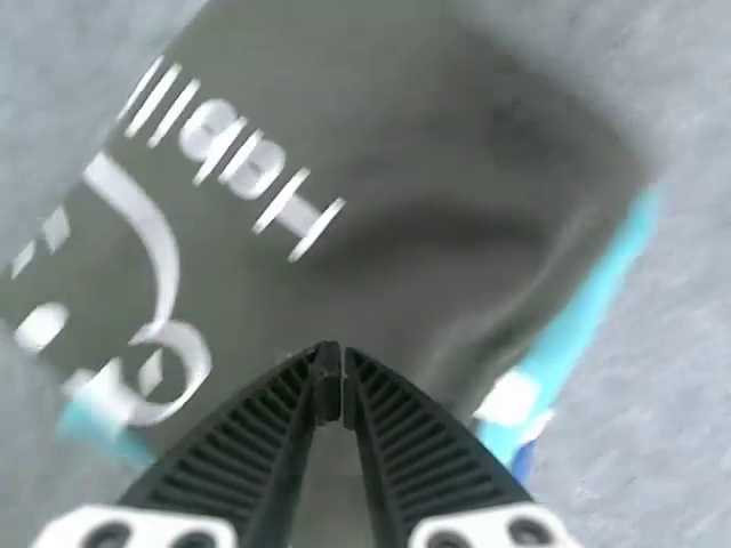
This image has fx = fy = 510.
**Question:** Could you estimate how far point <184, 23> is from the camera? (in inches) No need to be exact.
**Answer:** Approximately 7 inches

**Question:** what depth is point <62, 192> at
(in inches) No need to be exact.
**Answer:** Approximately 7 inches

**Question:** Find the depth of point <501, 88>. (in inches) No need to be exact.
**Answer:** Approximately 8 inches

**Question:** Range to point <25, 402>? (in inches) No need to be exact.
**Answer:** Approximately 8 inches

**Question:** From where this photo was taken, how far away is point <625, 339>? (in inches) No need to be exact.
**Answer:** Approximately 10 inches

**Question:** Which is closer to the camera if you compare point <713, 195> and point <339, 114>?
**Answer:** Point <339, 114>

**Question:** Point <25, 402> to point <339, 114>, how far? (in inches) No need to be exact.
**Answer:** Approximately 7 inches

